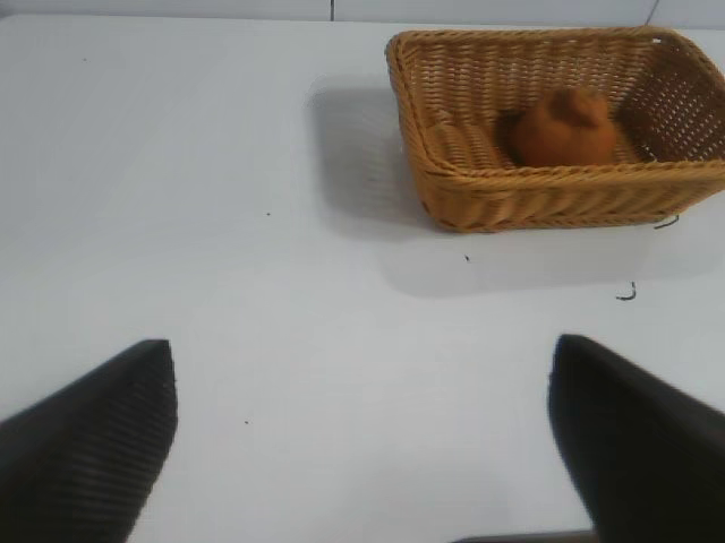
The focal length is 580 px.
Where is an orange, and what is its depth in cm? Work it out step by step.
Pixel: (562, 128)
Edge pixels: (514, 127), (614, 127)
Span in pixels = 614 - 514 = 100 px
True span ~ 8.0 cm
Distance = focal length * true span / span in pixels = 580 * 8.0 / 100 = 46.4 cm
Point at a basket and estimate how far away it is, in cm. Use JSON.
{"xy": [544, 191], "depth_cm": 41.5}
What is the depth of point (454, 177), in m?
0.393
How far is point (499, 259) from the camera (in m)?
0.461
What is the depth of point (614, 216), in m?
0.475
